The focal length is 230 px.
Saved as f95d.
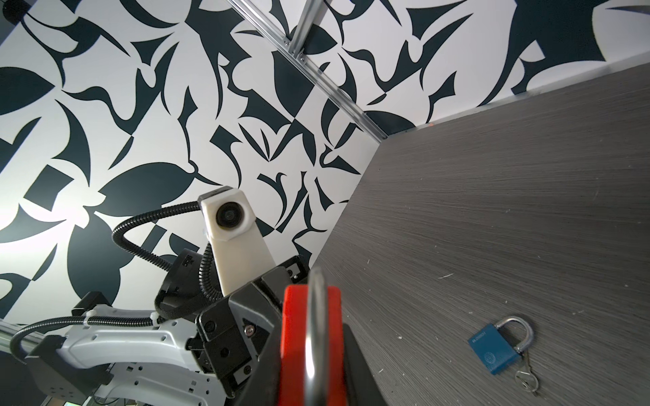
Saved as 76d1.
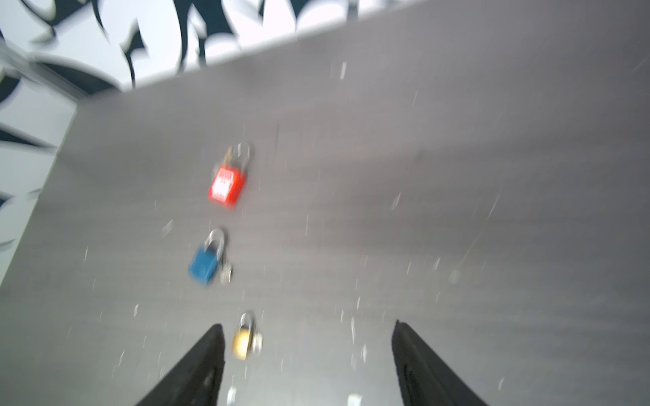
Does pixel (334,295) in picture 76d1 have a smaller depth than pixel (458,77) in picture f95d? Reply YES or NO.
YES

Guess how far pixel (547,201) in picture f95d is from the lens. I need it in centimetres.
approx. 29.5 cm

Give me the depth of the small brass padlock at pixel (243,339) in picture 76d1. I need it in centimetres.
approx. 25.7 cm

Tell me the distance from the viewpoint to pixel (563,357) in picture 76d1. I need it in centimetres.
approx. 17.7 cm

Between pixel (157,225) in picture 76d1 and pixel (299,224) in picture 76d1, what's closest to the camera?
pixel (299,224) in picture 76d1

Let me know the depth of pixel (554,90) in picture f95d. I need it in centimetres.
approx. 36.7 cm

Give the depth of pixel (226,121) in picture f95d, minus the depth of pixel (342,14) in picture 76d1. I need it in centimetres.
31.3 cm

